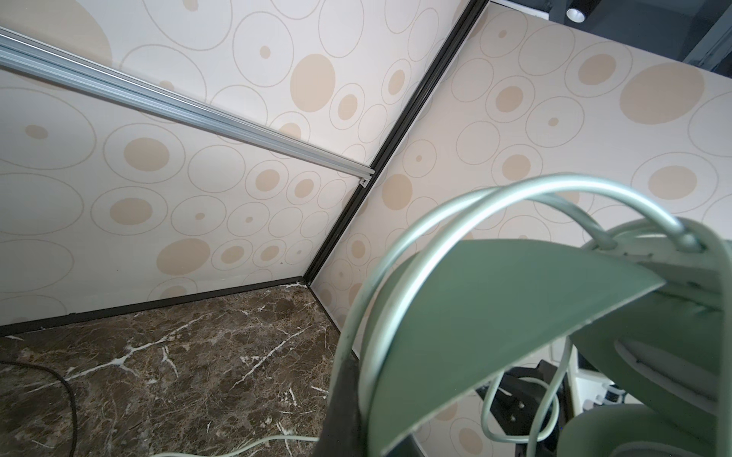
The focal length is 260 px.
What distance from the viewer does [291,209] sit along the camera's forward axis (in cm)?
70.8

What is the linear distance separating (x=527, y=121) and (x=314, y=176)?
0.531m

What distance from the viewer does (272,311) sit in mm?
729

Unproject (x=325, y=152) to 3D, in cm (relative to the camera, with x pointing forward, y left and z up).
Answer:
(61.3, 8.9, 16.9)

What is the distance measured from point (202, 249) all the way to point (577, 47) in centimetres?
93.1

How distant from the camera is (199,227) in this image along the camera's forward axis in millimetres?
561

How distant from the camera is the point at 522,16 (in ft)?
1.992

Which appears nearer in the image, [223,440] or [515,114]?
[223,440]

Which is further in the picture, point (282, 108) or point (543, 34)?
point (543, 34)

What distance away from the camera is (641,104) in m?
0.491

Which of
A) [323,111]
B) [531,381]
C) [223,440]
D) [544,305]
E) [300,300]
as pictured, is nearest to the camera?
[544,305]

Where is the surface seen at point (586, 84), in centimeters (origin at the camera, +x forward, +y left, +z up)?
(53.8, -47.0, 28.3)

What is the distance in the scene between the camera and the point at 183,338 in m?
0.545

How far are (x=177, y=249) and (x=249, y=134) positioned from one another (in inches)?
11.76

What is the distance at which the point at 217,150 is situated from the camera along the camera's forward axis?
482mm

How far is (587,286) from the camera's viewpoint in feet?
0.219

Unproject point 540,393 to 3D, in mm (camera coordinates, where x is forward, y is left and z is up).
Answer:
(263, -183, -159)

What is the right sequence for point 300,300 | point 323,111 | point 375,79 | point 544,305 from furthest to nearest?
point 300,300, point 375,79, point 323,111, point 544,305

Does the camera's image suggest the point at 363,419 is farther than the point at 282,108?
No

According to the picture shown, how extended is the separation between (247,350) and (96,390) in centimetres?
25.0

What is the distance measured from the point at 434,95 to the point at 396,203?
0.305 meters

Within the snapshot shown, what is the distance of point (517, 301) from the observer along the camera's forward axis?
0.069 metres

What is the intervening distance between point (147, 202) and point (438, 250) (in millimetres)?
566
